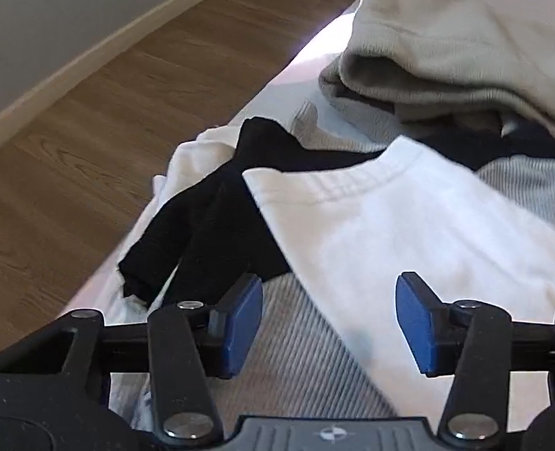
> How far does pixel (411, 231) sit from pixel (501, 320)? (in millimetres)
About 143 mm, straight-line.
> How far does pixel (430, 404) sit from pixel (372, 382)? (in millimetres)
About 26 mm, straight-line.
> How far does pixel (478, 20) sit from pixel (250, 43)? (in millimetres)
About 1003 mm, straight-line.
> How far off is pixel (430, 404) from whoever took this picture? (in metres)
It's about 0.180 m away.
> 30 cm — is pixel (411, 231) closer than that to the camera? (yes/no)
Yes.
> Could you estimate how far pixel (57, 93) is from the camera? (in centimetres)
The depth is 110.1 cm.
